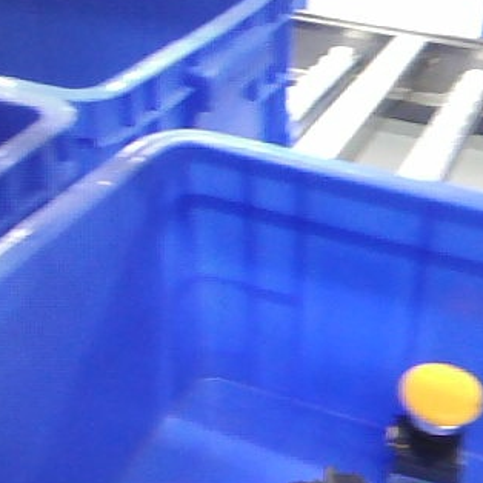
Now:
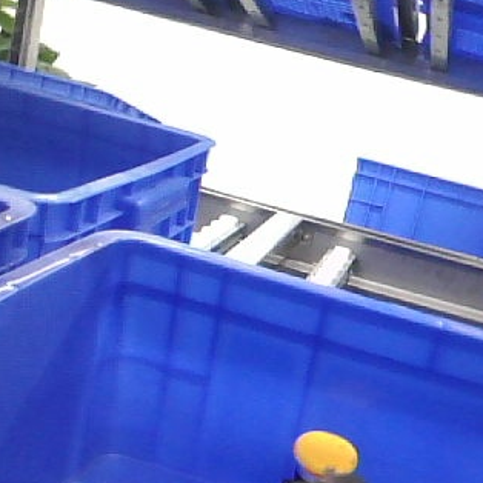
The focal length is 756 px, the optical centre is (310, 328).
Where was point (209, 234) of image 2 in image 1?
[318, 77]
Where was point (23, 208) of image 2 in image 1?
[59, 115]
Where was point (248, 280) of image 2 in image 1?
[329, 183]
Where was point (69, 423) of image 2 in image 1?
[150, 361]
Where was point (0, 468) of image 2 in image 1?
[68, 435]
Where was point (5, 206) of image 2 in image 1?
[38, 115]
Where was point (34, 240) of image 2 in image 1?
[86, 147]
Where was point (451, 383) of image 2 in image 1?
out of view
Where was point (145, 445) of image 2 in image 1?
[242, 368]
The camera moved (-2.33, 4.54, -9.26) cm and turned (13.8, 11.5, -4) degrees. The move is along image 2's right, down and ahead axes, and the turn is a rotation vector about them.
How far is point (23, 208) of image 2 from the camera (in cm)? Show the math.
Same point in image 1: (59, 115)
Lens distortion: small
With the camera's turn undone = (59, 115) rotated by (-13.8, -11.5, 4) degrees = (-99, 270)
Shift in x = -99 - 23 = -122 px
Pixels from centre = -99 - 310 = -409 px
Depth = (focal length * move right - pixels from centre * move ahead) / shift = (756 * (-2.33) - (-409) * (-9.26)) / (-122) = (-1761.48 - 3787.34) / (-122) = -5548.82 / (-122) = 45.5 cm
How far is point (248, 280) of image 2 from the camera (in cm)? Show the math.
Same point in image 1: (329, 183)
Lens distortion: small
With the camera's turn undone = (329, 183) rotated by (-13.8, -11.5, 4) degrees = (180, 363)
Shift in y = 363 - 280 = 83 px
Pixels from centre = 363 - 328 = 35 px
Depth = (focal length * move down - pixels from centre * move ahead) / shift = (756 * 4.54 - 35 * (-9.26)) / 83 = (3432.24 - (-324.1)) / 83 = 3756.34 / 83 = 45.3 cm
